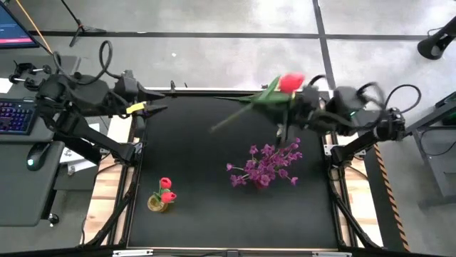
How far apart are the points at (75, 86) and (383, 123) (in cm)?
72.5
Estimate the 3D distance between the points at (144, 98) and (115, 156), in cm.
39.7
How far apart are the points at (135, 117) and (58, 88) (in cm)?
16.4
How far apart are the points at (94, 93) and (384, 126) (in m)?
0.716
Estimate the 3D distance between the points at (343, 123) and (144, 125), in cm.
47.5
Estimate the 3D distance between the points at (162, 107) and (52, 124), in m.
0.343
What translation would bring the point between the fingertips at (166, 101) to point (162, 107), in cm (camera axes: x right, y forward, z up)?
-0.3, -2.3, -1.8
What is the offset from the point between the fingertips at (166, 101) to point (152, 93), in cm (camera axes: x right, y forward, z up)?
-3.1, -2.1, 1.9
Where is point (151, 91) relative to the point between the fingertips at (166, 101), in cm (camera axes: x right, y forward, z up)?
-3.5, -2.0, 2.5
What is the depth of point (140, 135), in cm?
55.7
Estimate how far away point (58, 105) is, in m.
0.474
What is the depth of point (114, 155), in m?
0.892
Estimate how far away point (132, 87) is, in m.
0.513
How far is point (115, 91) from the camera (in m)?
0.538
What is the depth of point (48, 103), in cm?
48.0
